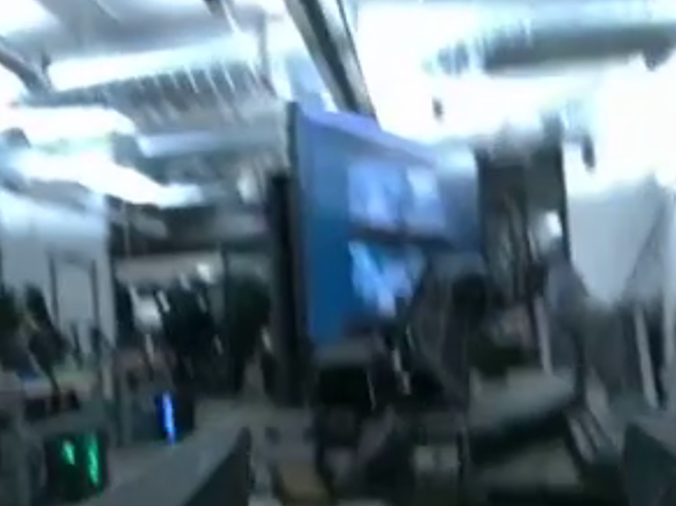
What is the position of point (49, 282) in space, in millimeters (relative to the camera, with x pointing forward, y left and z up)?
(5239, 1975, -208)

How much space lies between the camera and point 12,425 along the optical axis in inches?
182.19

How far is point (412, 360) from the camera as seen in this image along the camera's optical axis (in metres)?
0.63

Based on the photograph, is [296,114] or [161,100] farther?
[161,100]

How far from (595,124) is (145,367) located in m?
3.41

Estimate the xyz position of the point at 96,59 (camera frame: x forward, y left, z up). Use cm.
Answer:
(508.2, 157.2, 125.7)

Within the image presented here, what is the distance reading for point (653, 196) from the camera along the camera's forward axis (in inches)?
171.02

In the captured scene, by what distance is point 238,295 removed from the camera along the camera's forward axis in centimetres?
535.6

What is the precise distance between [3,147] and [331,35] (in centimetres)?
236.2

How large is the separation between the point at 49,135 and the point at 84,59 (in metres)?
0.60

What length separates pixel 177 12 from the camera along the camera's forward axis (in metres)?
4.99

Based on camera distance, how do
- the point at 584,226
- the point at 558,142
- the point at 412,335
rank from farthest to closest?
the point at 558,142 → the point at 584,226 → the point at 412,335

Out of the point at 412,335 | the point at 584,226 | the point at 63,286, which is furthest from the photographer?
the point at 63,286

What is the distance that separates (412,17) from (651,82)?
1.53 m

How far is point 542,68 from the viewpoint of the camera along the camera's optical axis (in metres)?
4.76

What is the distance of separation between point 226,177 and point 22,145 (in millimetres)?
1389

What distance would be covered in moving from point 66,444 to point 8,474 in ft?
1.26

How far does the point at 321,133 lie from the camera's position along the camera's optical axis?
43.20 inches

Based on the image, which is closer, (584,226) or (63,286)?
(584,226)

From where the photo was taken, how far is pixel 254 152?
17.731 ft

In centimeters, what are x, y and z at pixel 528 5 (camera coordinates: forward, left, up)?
(464.6, -116.0, 149.0)

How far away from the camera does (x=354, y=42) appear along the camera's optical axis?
4.80m

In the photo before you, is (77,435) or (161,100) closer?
(77,435)
